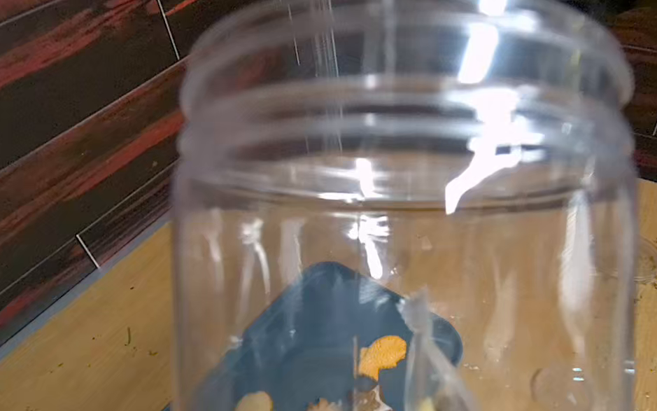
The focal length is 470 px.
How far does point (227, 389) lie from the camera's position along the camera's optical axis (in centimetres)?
9.6

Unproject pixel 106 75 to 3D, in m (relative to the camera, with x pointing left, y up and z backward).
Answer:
(0.254, 0.136, -0.618)

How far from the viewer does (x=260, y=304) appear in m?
0.11

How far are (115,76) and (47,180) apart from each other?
0.14m

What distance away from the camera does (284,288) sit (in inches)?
4.32

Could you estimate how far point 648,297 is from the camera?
489mm

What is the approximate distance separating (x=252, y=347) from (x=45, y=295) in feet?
1.99

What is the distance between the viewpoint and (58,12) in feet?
1.84

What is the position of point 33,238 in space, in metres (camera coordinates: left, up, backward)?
(0.331, -0.041, -0.584)

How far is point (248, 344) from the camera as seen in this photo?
0.342ft

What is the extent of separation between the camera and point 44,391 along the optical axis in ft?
1.71

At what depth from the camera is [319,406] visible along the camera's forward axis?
0.08m

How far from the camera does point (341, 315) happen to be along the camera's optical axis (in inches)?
4.06

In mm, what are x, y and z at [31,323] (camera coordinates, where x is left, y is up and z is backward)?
(348, -137, -594)

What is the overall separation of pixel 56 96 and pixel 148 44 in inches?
5.22
